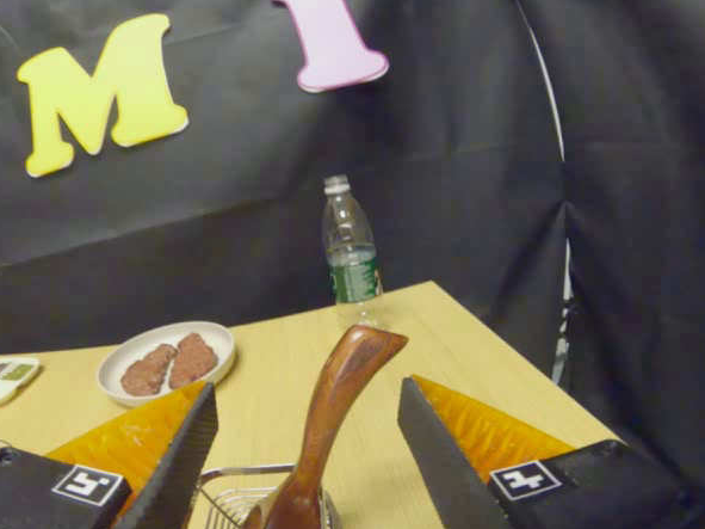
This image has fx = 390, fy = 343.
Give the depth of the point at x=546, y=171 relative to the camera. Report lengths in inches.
approx. 29.0 in
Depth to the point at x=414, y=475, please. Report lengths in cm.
approx. 25.0 cm
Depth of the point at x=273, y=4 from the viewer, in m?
approx. 0.566 m
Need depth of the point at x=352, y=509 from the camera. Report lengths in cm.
approx. 22.5 cm
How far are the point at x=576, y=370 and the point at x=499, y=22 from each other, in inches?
approx. 38.8 in
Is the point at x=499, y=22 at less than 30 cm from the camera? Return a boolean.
false
